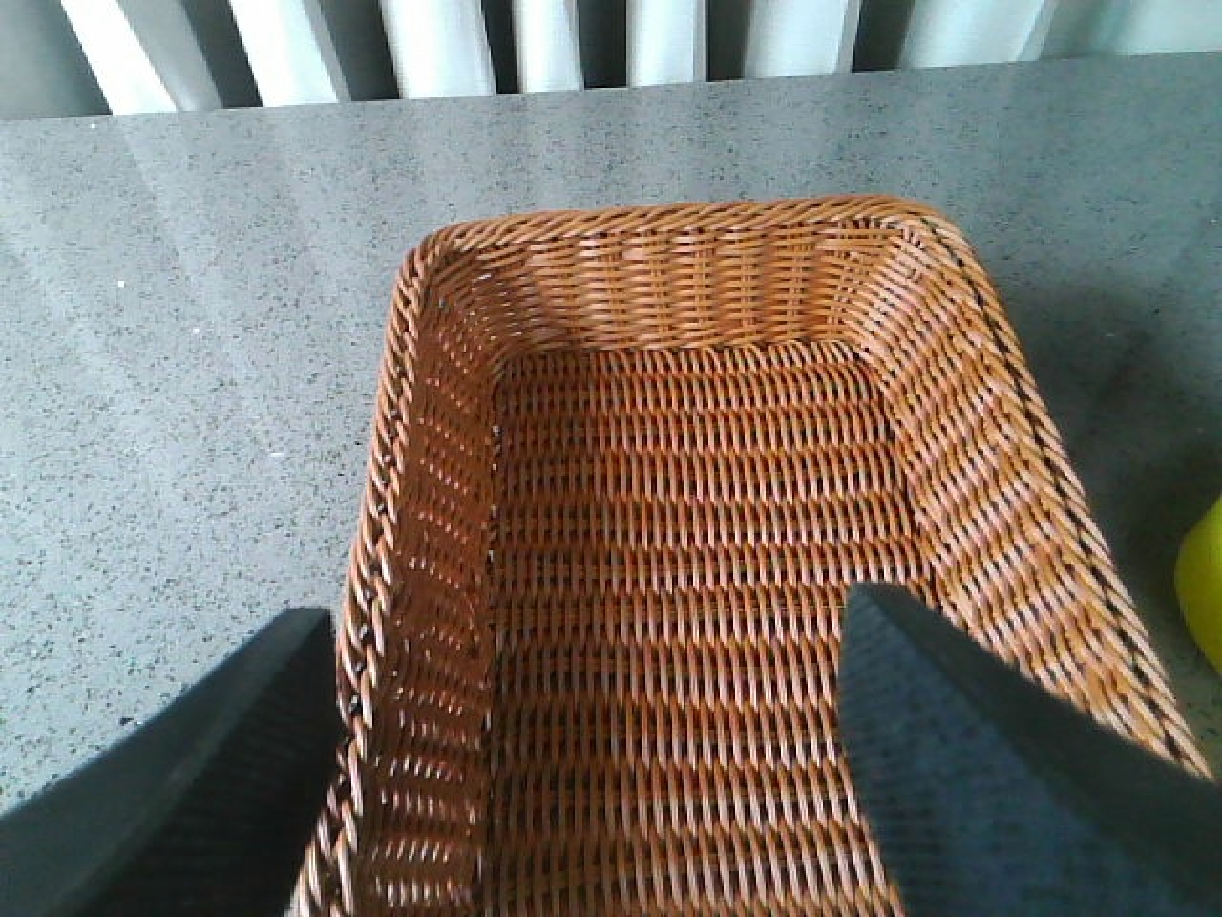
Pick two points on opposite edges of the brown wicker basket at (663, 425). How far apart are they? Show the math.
Real span ≈ 24.4 cm
Edge pixels: (354, 557), (1106, 554)
Span in the image = √((1106 - 354)² + (557 - 554)²) = 752 px
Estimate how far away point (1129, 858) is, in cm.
6.3
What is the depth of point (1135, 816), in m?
0.067
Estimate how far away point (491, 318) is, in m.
0.434
